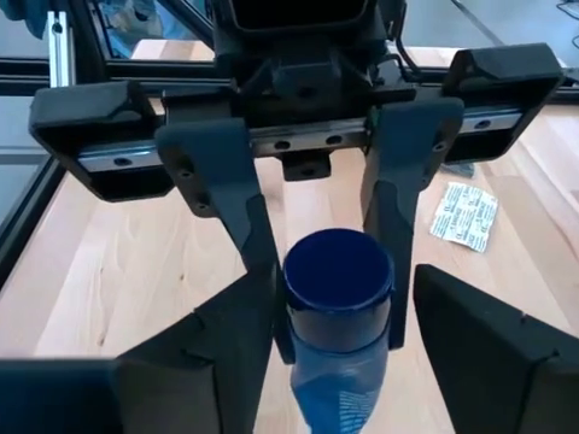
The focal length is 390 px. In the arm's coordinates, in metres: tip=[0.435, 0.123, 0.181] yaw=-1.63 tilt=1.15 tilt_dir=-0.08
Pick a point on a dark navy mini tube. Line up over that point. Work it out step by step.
Dark navy mini tube: pixel (337, 265)
Where the gripper would land: (350, 281)
Offset right in the image ≈ -0.005 m
Offset up in the image ≈ -0.002 m
Image right, in the arm's axes = (cos(yaw), sin(yaw)) = (cos(-1.63), sin(-1.63)) = (-0.059, -0.998)
Image up, in the arm's axes = (-sin(yaw), cos(yaw)) = (0.998, -0.059)
Move = offset right × image right + offset up × image up = -0.005 × (-0.059, -0.998) + (-0.002) × (0.998, -0.059) = (-0.002, 0.005) m
Target = tip + move = (0.435, 0.123) + (-0.002, 0.005) = (0.433, 0.128) m
Length of the move = √((-0.002)² + 0.005²) = 0.005 m
Lined up to begin with (within 0.02 m)? 0.005 < 0.02, so yes
